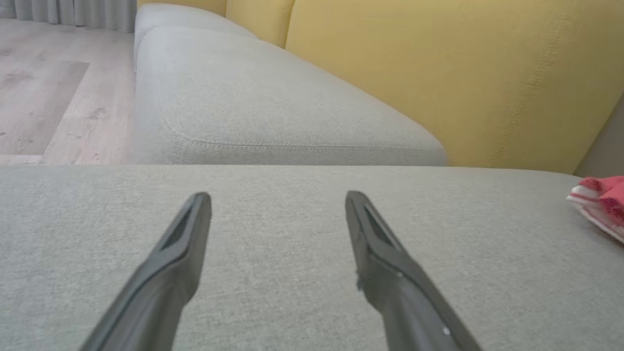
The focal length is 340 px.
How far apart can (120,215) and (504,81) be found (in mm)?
675

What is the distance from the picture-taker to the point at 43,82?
4.558 feet

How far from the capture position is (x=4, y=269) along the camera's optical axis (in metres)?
0.15

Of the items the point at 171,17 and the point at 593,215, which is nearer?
the point at 593,215

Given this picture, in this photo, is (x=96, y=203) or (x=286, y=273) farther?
(x=96, y=203)

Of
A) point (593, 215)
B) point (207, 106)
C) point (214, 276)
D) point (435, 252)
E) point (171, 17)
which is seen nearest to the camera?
point (214, 276)

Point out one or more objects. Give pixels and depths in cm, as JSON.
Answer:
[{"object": "yellow backrest", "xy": [458, 52], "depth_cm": 72.6}]

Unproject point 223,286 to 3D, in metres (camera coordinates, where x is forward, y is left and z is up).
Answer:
(0.173, 0.047, -0.058)

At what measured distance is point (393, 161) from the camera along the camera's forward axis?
59.9 centimetres

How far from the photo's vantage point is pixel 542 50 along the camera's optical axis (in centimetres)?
60.3

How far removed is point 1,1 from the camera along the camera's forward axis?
2.41m

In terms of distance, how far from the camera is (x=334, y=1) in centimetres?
115.9

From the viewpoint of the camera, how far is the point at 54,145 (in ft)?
3.13

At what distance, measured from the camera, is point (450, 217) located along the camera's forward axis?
0.30 m

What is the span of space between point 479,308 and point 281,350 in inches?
4.80

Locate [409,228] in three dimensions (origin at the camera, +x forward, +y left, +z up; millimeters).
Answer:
(268, -74, -40)

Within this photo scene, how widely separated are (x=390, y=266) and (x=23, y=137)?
1.26 m

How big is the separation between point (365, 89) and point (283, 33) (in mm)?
731
